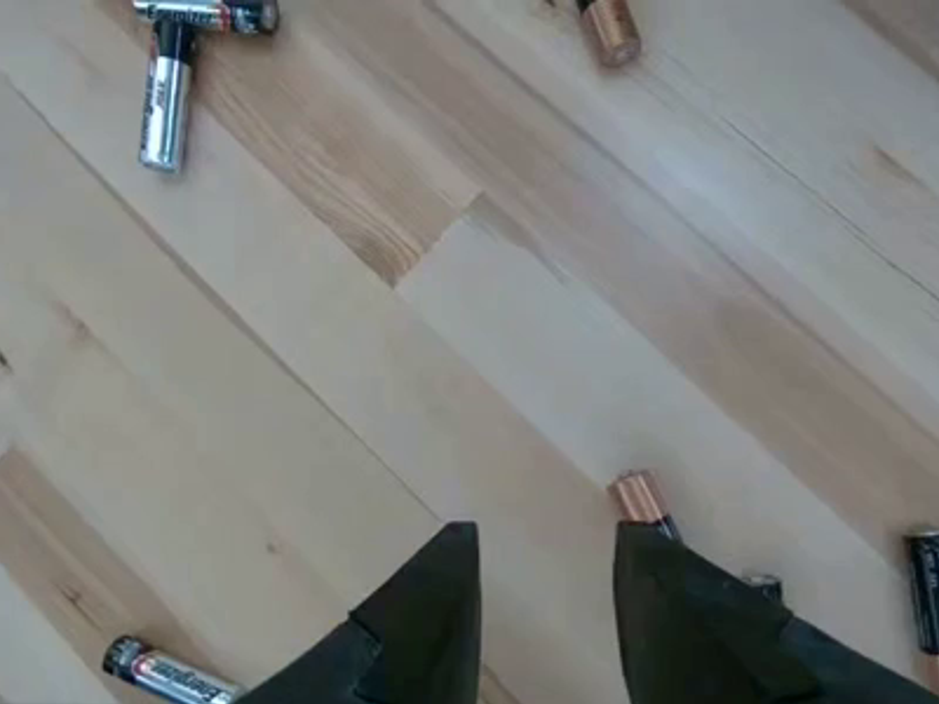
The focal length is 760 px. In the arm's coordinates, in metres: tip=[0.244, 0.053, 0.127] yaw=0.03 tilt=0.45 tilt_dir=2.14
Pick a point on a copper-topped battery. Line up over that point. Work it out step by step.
Copper-topped battery: at (634, 489)
Where the gripper would land: (608, 500)
Error right in the picture ≈ 0.008 m
Error up in the picture ≈ 0.004 m
Picture right, in the arm's axes = (cos(yaw), sin(yaw)) = (cos(0.03), sin(0.03)) = (1.000, 0.030)
Picture up, in the arm's axes = (-sin(yaw), cos(yaw)) = (-0.030, 1.000)
Move = error right × picture right + error up × picture up = 0.008 × (1.000, 0.030) + 0.004 × (-0.030, 1.000) = (0.008, 0.004) m
Target = tip + move = (0.244, 0.053) + (0.008, 0.004) = (0.252, 0.057) m
Distance to move = √(0.008² + 0.004²) = 0.009 m
Lined up to begin with (within 0.02 m)? 0.009 < 0.02, so yes
